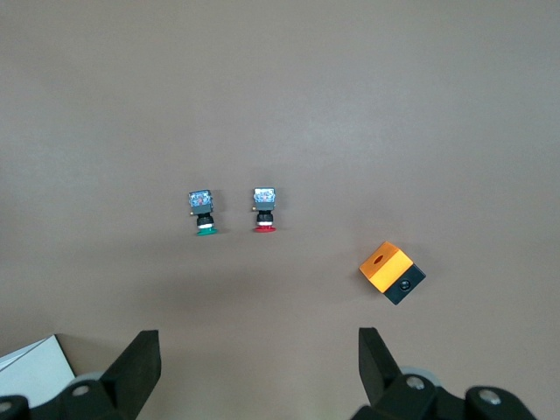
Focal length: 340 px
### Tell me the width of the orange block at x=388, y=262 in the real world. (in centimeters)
It measures about 7.1 centimeters.

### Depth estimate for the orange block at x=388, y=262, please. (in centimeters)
Around 55.2 centimeters.

